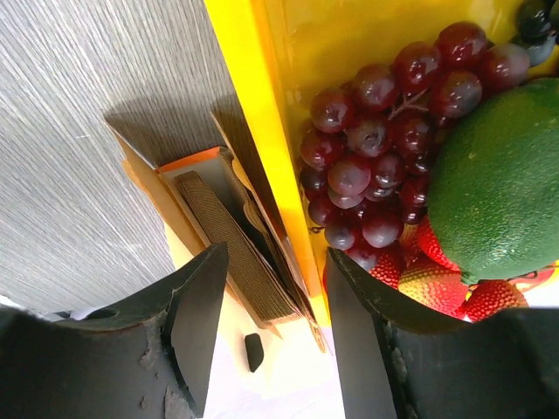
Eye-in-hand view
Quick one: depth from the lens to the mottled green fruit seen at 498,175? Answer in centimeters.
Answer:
12.9 centimeters.
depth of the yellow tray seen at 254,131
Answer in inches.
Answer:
Maybe 4.9 inches.
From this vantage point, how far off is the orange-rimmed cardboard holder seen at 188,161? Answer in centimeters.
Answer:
I'd estimate 21.4 centimeters.
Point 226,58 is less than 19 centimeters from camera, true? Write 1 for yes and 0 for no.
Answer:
1
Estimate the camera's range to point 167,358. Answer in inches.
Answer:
The depth is 2.9 inches.
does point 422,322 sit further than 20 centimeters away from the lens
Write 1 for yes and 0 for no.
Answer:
0
